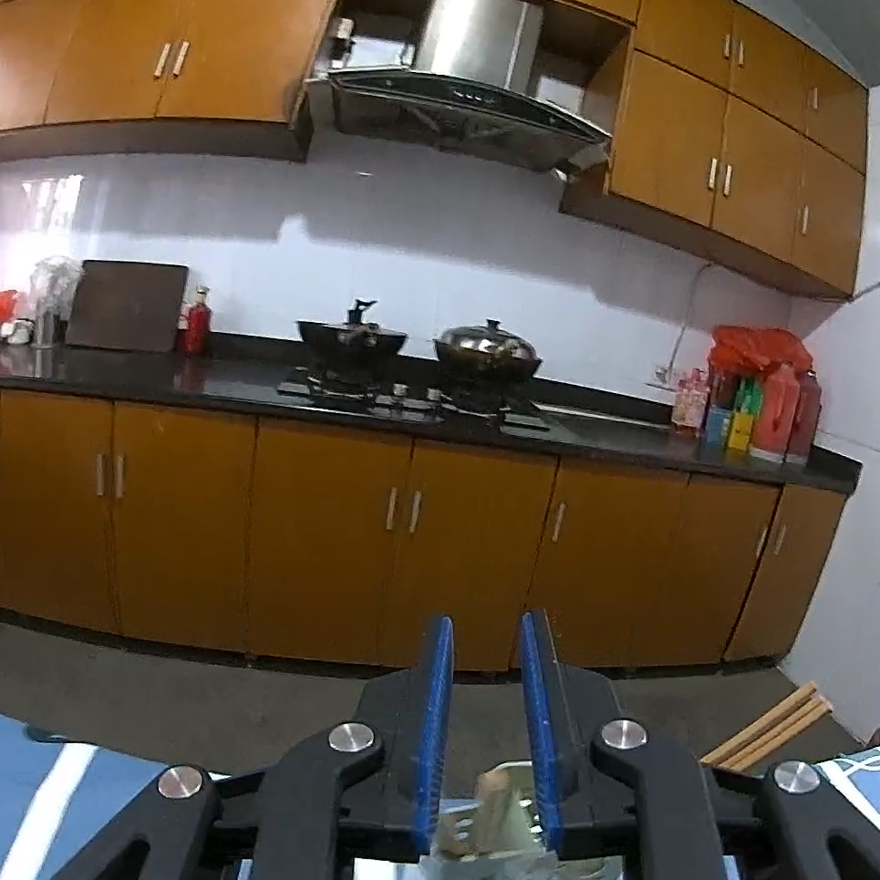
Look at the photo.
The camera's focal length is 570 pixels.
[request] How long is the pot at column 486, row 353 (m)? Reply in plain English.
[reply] The span of the pot at column 486, row 353 along its longest direction is 0.248 metres.
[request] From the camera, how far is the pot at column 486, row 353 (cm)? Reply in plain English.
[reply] The distance from the camera to the pot at column 486, row 353 is 151.1 centimetres.
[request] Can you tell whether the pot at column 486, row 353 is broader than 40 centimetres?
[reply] no
